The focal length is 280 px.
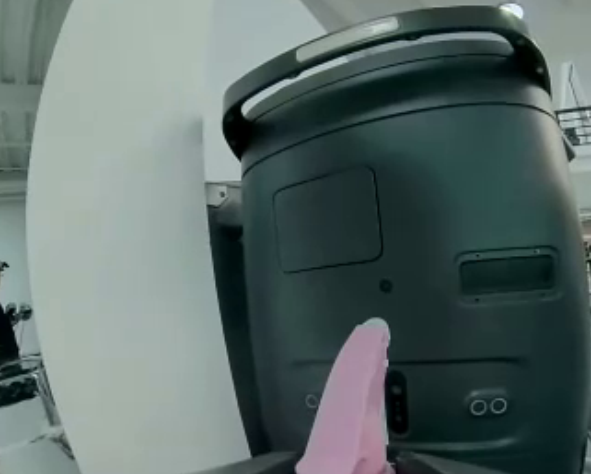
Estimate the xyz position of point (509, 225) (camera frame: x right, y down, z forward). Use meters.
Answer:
(0.235, -0.026, 0.261)

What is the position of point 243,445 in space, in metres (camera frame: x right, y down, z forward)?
(-0.100, 0.324, 0.371)

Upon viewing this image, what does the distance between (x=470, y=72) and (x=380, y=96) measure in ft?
0.394

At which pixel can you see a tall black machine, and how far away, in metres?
(394, 227), 0.323 metres

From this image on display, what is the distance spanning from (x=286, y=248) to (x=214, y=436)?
0.987 feet

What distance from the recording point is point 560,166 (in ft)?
0.857

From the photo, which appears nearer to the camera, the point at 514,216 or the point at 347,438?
the point at 347,438

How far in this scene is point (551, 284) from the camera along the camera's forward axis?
0.232 meters

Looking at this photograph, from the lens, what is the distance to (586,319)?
0.219m

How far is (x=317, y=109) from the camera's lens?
40.7cm

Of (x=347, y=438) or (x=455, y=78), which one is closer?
(x=347, y=438)

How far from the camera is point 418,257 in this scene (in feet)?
0.995

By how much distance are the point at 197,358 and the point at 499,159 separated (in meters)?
0.470

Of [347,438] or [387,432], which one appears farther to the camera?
[387,432]

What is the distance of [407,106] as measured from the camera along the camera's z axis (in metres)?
0.337

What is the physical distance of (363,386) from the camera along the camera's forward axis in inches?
3.15

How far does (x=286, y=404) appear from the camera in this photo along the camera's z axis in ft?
1.263

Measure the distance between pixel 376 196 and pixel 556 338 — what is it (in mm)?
282
